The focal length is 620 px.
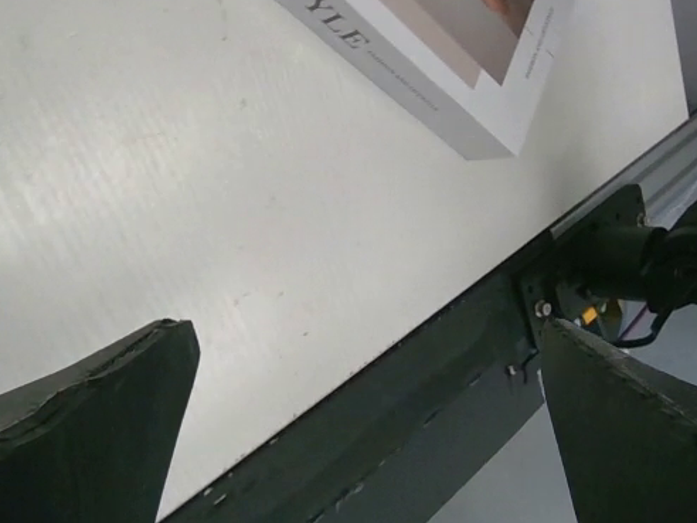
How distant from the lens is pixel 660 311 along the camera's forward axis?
447 millimetres

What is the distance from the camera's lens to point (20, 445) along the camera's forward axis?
7.9 centimetres

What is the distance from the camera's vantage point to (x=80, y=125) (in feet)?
0.906

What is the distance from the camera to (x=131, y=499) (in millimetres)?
114

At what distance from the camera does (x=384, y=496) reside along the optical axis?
15.89 inches

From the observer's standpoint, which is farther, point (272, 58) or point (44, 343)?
point (272, 58)

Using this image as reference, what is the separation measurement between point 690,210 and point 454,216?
18.1 cm

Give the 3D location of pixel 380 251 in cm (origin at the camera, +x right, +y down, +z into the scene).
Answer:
(2.0, -0.6, 38.7)

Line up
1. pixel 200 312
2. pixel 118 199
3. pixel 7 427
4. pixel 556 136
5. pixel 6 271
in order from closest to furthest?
1. pixel 7 427
2. pixel 6 271
3. pixel 118 199
4. pixel 200 312
5. pixel 556 136

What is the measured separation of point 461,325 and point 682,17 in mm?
480

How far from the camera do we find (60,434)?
0.089m

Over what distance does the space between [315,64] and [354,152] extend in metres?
0.056

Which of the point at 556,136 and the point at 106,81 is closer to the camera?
the point at 106,81

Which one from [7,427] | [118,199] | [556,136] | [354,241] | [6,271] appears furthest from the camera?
[556,136]

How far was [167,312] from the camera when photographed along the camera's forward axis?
30.6cm

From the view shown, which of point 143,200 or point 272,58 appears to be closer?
point 143,200

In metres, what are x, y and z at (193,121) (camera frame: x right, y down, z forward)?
(-0.078, -0.070, 0.308)

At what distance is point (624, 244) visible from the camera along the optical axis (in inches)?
18.86

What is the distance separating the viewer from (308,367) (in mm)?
359

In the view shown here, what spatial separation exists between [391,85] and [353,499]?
0.852 ft

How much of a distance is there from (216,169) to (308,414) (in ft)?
0.500

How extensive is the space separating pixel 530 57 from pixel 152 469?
36.3 centimetres

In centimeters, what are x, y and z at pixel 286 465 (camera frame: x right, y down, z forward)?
(-3.6, 11.9, 35.6)
